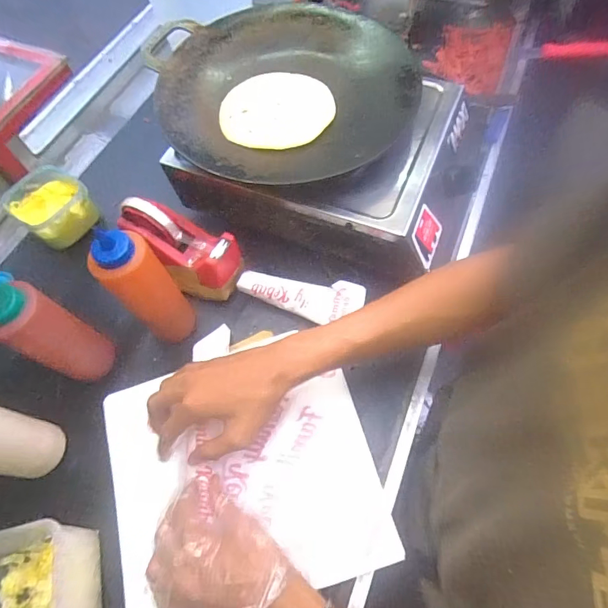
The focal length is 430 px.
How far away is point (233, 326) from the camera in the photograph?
573 mm

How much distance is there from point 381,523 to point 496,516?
0.178m

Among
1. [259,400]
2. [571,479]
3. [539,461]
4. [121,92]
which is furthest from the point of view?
[121,92]

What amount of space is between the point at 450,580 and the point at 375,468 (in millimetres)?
142

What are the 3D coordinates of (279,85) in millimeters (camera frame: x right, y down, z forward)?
(-32, -284, 548)

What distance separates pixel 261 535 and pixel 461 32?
807mm

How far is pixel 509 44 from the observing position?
2.242 ft

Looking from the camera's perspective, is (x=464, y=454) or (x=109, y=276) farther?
(x=109, y=276)

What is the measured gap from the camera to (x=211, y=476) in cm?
46.6

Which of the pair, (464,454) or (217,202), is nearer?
(464,454)

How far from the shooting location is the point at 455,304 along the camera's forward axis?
16.48 inches

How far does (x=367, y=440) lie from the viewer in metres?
0.506

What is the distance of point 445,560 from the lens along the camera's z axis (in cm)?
37.4

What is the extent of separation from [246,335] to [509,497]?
0.351m

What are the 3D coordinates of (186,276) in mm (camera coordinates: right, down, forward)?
(-153, -37, 564)

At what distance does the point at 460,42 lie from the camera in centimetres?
70.7

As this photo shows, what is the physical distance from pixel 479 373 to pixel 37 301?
43.3 cm

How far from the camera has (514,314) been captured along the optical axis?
35.6 cm

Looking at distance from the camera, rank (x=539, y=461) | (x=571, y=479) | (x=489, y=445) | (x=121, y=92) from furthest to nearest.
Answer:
(x=121, y=92), (x=489, y=445), (x=539, y=461), (x=571, y=479)

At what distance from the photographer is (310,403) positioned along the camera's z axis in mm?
515

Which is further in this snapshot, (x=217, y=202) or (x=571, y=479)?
(x=217, y=202)

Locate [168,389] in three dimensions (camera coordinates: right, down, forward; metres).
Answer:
(-0.139, 0.087, 0.453)

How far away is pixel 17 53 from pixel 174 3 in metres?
0.451
